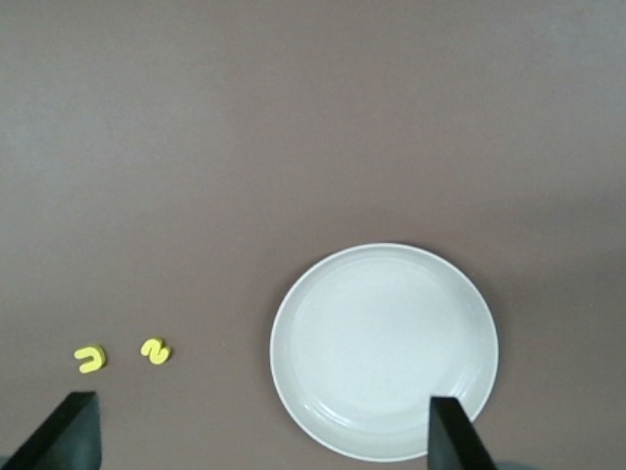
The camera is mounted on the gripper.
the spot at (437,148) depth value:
48.5 centimetres
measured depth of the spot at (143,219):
50.8 centimetres
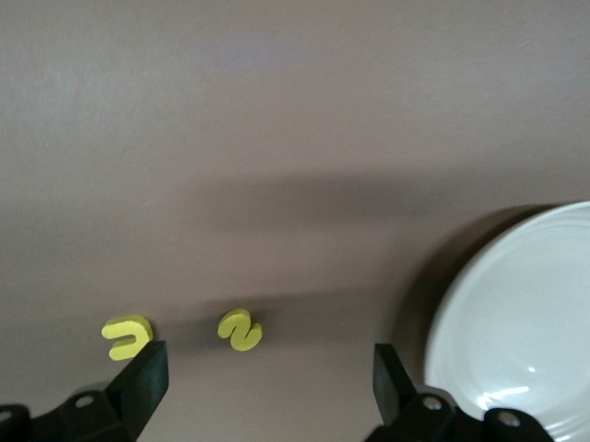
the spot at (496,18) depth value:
19.7 centimetres
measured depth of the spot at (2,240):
18.9 centimetres
